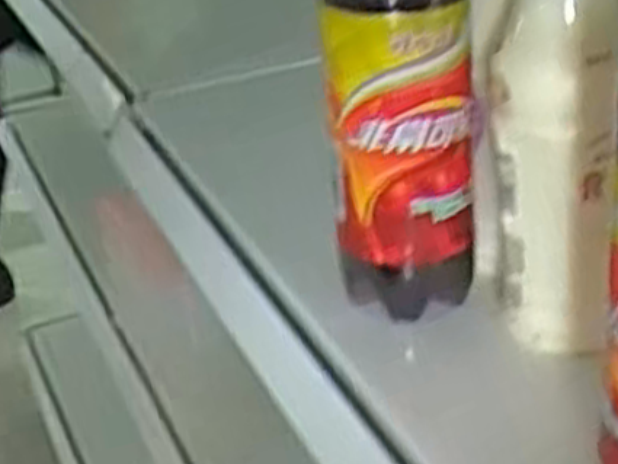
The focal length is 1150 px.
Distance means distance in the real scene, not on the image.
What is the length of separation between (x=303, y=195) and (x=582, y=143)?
51.0cm

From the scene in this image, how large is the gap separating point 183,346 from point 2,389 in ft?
2.235

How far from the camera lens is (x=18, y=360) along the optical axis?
5.540ft

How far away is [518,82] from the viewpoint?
17.01 inches

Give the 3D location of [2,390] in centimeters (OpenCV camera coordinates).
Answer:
(-43.0, 22.3, 167.4)

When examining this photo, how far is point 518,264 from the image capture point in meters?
0.463

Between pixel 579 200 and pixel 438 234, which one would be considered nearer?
pixel 579 200

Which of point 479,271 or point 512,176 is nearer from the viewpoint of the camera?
point 512,176

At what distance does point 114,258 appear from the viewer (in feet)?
3.467

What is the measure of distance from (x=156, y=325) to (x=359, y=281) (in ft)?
1.945

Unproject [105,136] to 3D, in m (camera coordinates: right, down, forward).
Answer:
(-0.128, -0.061, 0.745)

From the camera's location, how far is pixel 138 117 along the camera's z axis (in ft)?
2.516

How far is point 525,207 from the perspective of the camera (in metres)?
0.446

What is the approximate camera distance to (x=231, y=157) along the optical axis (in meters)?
0.863

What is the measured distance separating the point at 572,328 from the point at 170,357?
67.8cm

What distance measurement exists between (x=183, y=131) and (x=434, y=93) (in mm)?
384

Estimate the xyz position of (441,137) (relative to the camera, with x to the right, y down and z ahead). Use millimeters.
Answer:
(54, -38, 466)

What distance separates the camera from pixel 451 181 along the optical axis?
47.6 cm

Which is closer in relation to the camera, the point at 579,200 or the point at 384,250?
the point at 579,200

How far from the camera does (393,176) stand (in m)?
0.469

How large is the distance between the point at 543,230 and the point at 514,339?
0.187 feet
